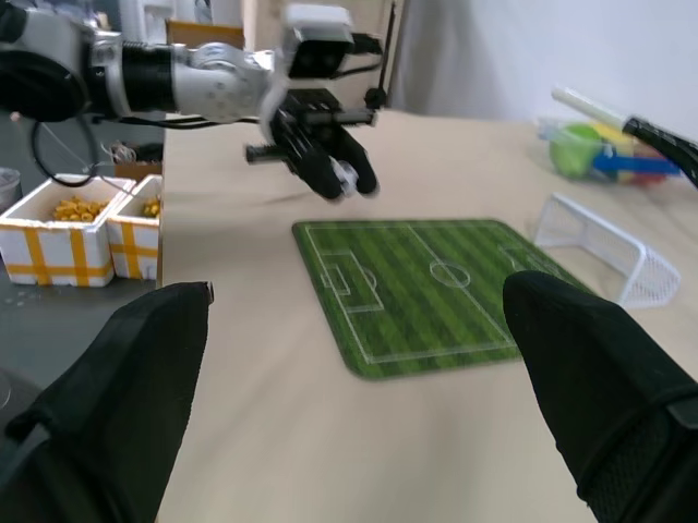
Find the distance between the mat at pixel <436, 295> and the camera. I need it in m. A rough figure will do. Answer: Roughly 0.33 m.
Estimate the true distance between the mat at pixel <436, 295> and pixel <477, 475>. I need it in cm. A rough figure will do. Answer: The distance is about 15 cm.
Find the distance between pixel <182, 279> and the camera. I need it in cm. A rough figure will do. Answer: 31 cm.
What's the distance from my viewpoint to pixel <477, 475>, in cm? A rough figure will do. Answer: Somewhere near 20 cm.
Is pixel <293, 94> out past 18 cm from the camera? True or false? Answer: True.
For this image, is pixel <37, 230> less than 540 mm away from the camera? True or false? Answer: False.
